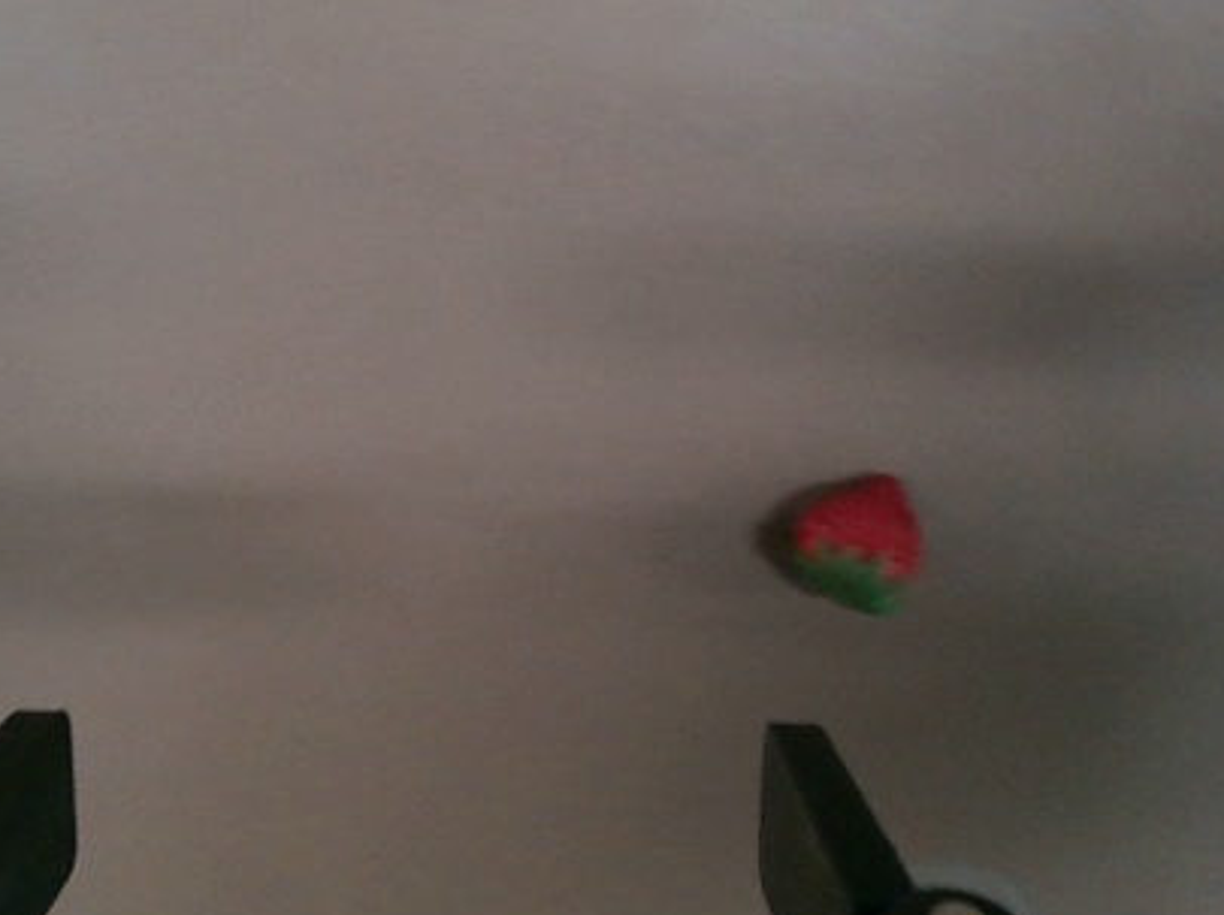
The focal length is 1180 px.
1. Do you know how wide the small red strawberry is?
4.1 cm
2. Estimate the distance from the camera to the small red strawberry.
30.2 cm
